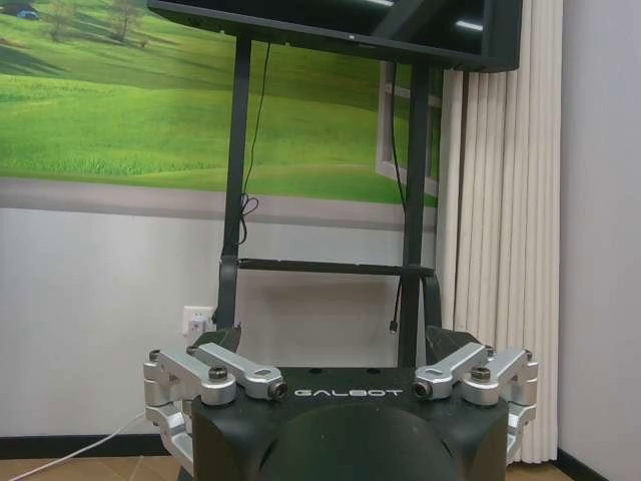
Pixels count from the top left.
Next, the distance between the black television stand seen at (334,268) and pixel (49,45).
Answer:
99.8 cm
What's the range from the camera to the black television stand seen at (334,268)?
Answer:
91.4 cm
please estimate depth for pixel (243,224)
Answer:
105.9 cm
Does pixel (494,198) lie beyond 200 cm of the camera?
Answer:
no
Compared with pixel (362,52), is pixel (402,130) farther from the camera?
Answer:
yes
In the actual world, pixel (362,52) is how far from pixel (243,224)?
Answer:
54.9 cm
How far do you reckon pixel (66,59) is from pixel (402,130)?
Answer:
99.0 cm
